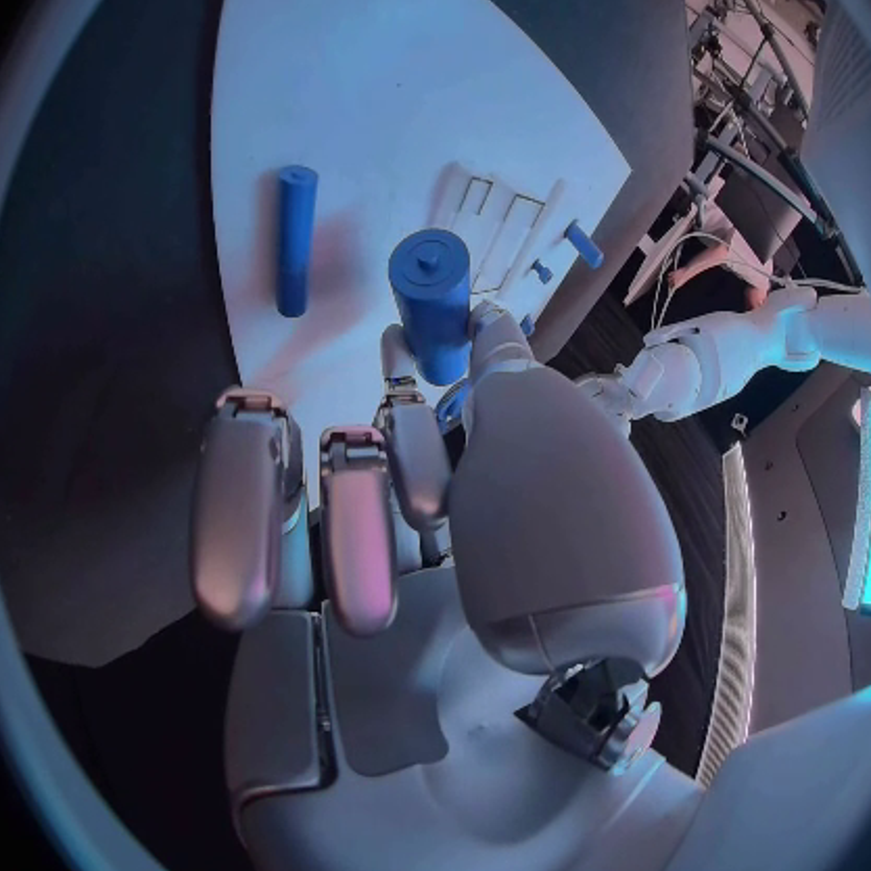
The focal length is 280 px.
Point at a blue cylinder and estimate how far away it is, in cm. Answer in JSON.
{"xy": [295, 186], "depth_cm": 7.2}
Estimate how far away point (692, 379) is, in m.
0.302
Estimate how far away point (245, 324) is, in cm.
10.4
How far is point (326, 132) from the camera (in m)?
0.077
